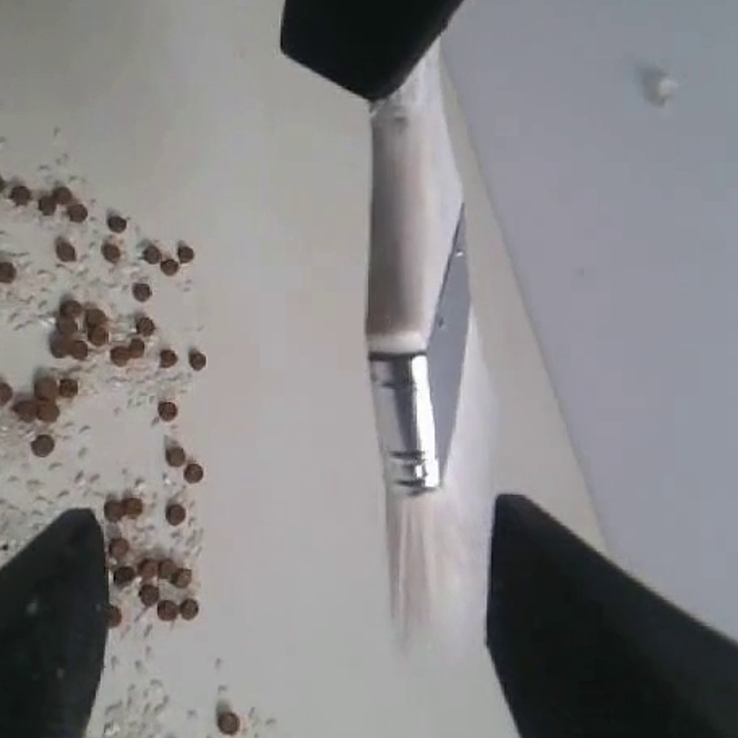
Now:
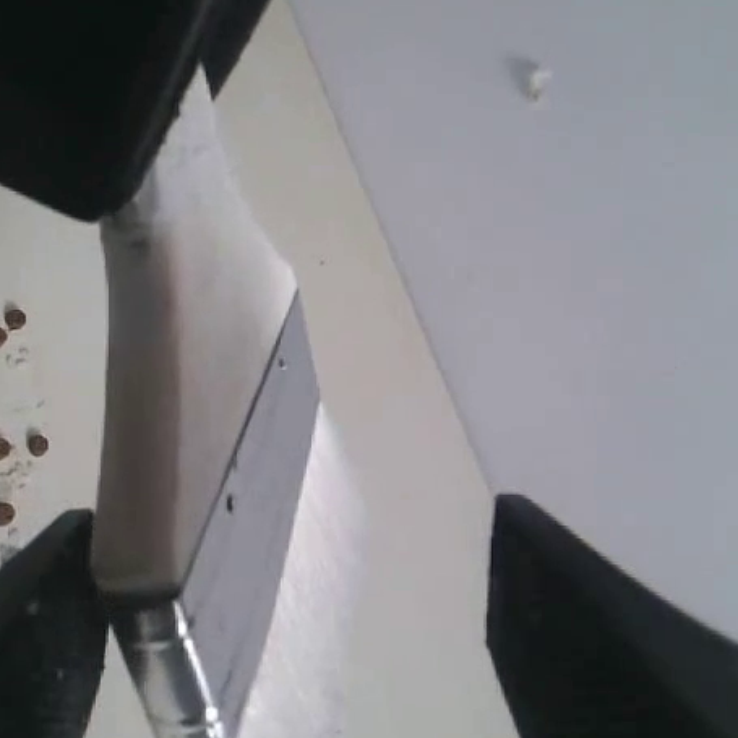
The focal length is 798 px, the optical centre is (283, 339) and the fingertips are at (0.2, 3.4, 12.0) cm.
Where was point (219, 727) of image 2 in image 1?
[430, 464]
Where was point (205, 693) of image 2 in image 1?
[421, 433]
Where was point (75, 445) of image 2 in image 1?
[225, 367]
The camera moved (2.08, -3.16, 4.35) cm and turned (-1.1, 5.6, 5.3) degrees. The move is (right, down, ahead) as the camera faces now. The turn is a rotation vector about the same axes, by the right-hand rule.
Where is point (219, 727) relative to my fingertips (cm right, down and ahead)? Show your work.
Same point in image 1: (430, 464)
Lens distortion: small
With the camera's turn undone = (430, 464) rotated by (1.1, -5.6, -5.3) degrees = (360, 436)
Disparity in y = 436 - 727 = -291 px
Pixels from centre = 436 - 339 = 97 px
Depth = (focal length * move down - pixels from centre * move ahead) / disparity = (798 * (-3.16) - 97 * 4.35) / (-291) = (-2521.68 - 421.95) / (-291) = -2943.63 / (-291) = 10.1 cm
Right of the camera = (x - centre x) * depth / focal length = (219 - 283) * 10.1 / 798 = -0.8 cm
Down from the camera = (y - centre y) * depth / focal length = (727 - 339) * 10.1 / 798 = 4.9 cm
Offset = (right, down, depth) - fingertips = (-0.8, 4.9, 10.1) - (0.2, 3.4, 12.0) = (-1.0, 1.5, -1.9) cm
Would the fingertips close on that exact spot? yes
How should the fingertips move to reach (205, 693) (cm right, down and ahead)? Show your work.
Same point in image 1: (421, 433)
Lens distortion: small
With the camera's turn undone = (421, 433) rotated by (1.1, -5.6, -5.3) degrees = (349, 407)
Disparity in y = 407 - 693 = -286 px
Pixels from centre = 407 - 339 = 68 px
Depth = (focal length * move down - pixels from centre * move ahead) / disparity = (798 * (-3.16) - 68 * 4.35) / (-286) = (-2521.68 - 295.8) / (-286) = -2817.48 / (-286) = 9.9 cm
Right of the camera = (x - centre x) * depth / focal length = (205 - 283) * 9.9 / 798 = -1.0 cm
Down from the camera = (y - centre y) * depth / focal length = (693 - 339) * 9.9 / 798 = 4.4 cm
Offset = (right, down, depth) - fingertips = (-1.0, 4.4, 9.9) - (0.2, 3.4, 12.0) = (-1.2, 1.0, -2.1) cm
Would the fingertips close on that exact spot? yes
